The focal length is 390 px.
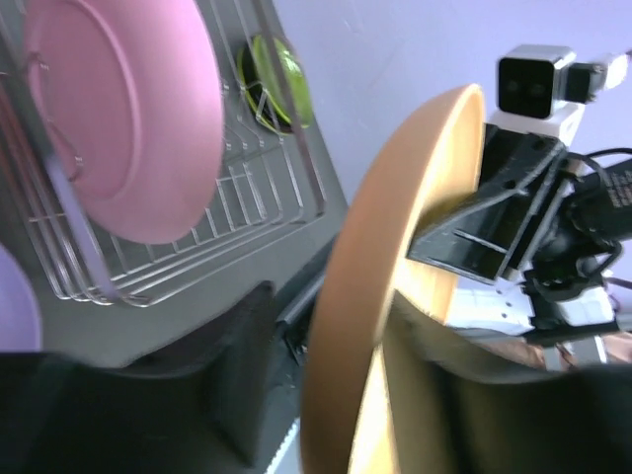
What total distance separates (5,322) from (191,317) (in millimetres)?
173

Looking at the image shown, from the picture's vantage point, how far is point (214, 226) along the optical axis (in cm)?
47.3

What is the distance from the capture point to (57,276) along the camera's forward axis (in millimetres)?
307

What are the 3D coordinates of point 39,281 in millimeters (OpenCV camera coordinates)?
(-218, 34, 295)

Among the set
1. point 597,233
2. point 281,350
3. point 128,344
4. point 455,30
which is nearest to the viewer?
point 597,233

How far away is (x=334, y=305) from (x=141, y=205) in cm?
18.3

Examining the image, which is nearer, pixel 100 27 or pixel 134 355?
pixel 100 27

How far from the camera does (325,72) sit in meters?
0.781

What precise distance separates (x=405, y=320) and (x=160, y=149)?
178mm

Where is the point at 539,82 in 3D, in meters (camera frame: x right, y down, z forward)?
(0.145, -0.103, 0.253)

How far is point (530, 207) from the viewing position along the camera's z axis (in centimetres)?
24.3

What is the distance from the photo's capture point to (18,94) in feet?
1.011

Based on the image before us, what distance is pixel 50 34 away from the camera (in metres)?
0.235

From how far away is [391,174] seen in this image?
0.356ft

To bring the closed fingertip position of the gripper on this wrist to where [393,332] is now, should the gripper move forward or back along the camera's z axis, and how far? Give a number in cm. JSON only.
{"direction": "back", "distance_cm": 4.4}

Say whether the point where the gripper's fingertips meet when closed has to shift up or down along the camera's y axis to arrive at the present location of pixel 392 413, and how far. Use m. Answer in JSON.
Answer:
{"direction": "down", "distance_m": 0.032}

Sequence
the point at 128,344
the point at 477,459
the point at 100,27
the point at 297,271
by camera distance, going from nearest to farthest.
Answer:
the point at 477,459 < the point at 100,27 < the point at 128,344 < the point at 297,271

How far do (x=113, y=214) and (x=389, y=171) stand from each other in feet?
0.725

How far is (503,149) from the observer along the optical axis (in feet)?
0.861

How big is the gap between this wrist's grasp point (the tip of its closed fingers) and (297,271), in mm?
466

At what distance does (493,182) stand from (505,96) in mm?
79

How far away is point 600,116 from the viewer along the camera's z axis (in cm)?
63.8

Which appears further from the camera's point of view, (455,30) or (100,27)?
(455,30)

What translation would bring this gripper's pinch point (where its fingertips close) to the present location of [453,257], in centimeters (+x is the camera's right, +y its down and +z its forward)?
(8.1, -0.7, 9.0)

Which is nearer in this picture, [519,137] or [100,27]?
[100,27]

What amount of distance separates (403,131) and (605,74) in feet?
0.681

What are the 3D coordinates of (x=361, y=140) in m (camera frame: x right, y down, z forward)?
(0.085, -0.202, 0.803)
